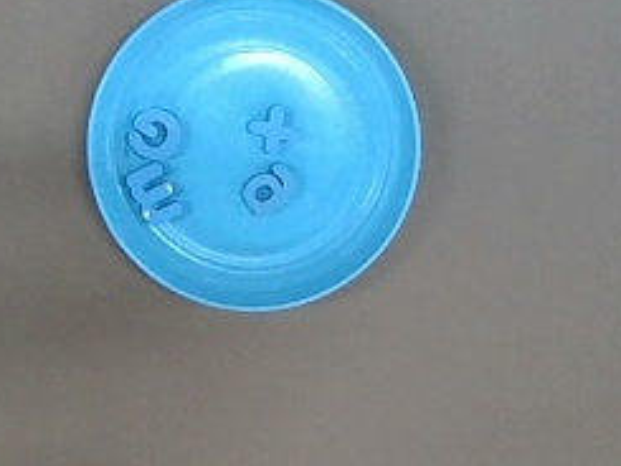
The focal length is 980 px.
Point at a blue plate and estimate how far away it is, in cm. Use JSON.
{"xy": [254, 127], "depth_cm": 60.0}
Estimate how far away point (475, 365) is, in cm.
63.1
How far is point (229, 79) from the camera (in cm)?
59.5
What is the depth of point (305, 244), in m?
0.611
